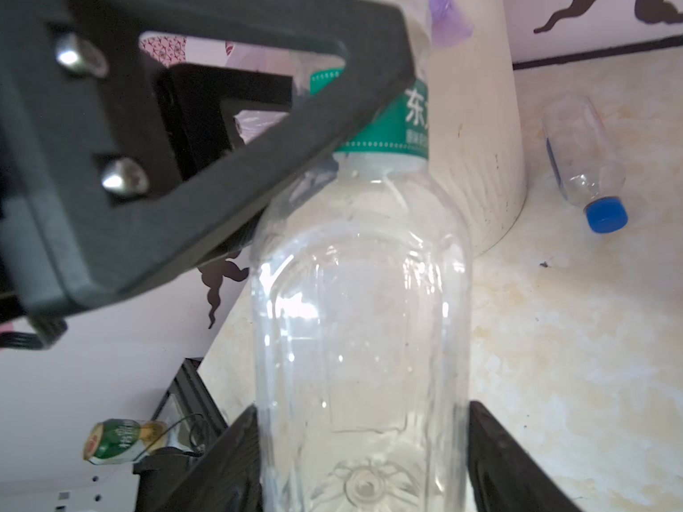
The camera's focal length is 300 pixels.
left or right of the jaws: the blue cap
right
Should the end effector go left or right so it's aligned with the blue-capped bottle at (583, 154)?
right
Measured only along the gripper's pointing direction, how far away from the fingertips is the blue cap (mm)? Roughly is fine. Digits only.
207
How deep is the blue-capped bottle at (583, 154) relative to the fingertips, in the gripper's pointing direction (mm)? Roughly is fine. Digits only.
257
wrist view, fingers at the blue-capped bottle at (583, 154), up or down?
up
